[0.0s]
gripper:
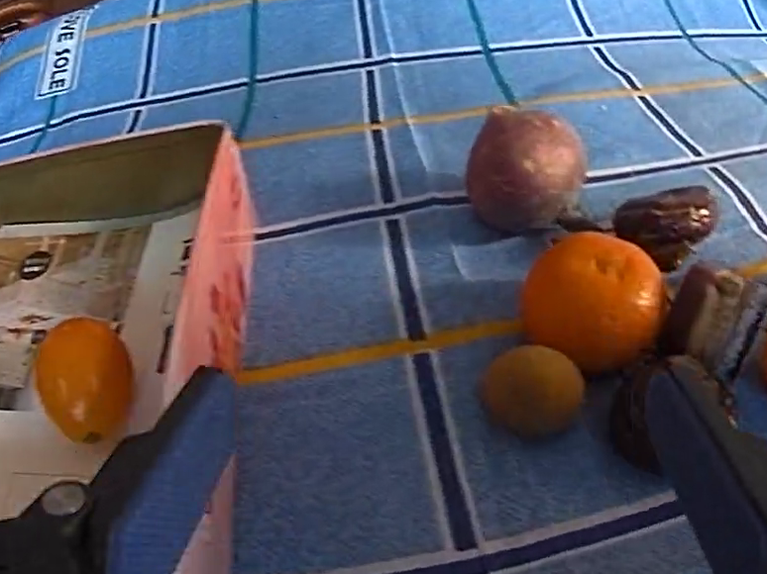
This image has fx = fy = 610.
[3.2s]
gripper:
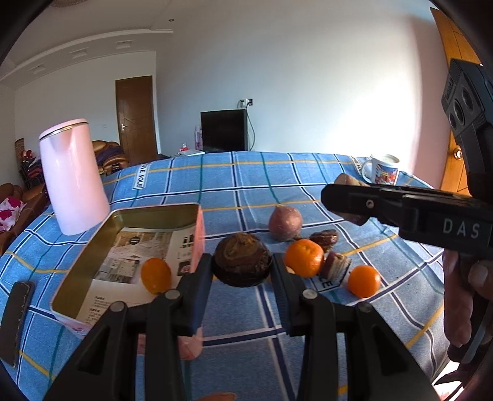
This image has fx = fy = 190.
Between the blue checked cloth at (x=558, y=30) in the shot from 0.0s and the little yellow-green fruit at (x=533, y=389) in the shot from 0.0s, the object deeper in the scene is the blue checked cloth.
